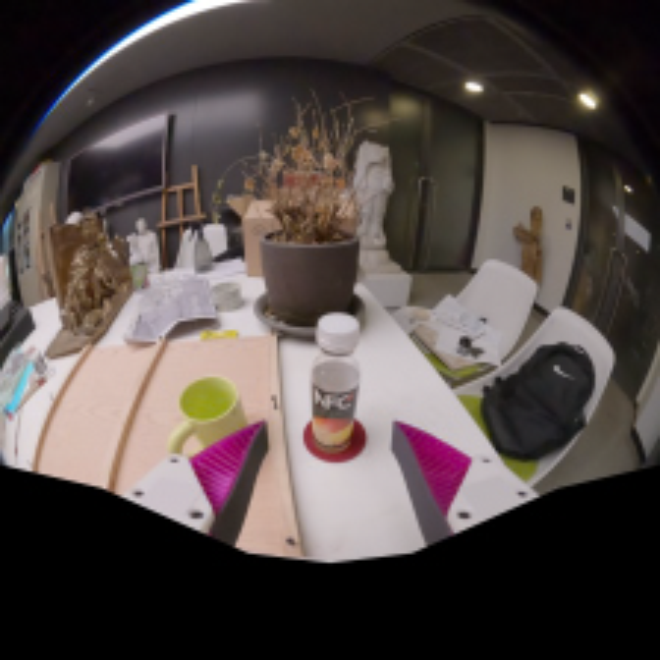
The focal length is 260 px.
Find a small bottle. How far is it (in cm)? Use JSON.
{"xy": [334, 372], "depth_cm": 25.8}
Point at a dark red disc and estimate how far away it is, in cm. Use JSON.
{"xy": [357, 437], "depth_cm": 34.6}
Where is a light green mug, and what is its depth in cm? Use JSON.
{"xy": [210, 408], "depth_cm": 31.7}
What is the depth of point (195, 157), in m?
1.793
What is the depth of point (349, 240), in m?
0.574
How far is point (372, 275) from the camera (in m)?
2.227
